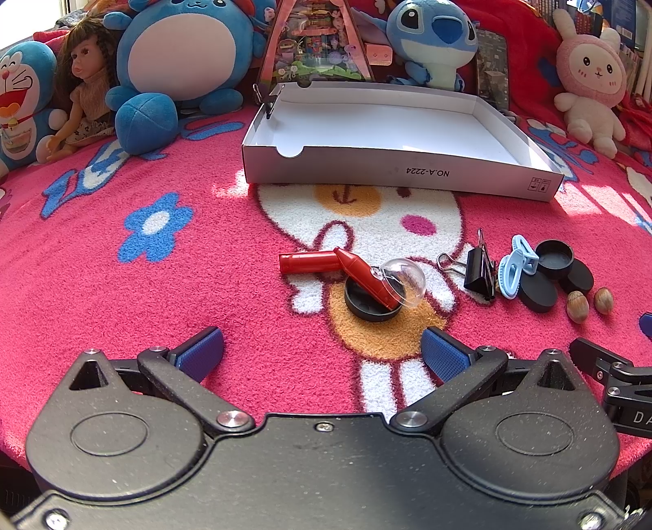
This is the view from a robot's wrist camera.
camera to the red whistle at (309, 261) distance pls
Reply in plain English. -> The camera sees the red whistle at (309, 261) at a depth of 7.0 inches.
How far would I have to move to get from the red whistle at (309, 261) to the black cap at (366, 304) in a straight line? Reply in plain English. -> Measured point to point, the red whistle at (309, 261) and the black cap at (366, 304) are 1.6 inches apart.
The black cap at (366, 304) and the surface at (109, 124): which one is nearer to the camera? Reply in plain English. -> For the black cap at (366, 304) versus the surface at (109, 124), closer to the camera is the black cap at (366, 304).
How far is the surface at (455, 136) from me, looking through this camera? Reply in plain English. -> The distance between the lens and the surface at (455, 136) is 13.0 inches.
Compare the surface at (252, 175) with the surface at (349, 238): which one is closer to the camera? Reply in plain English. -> Measured from the camera, the closer of the surface at (252, 175) and the surface at (349, 238) is the surface at (349, 238).
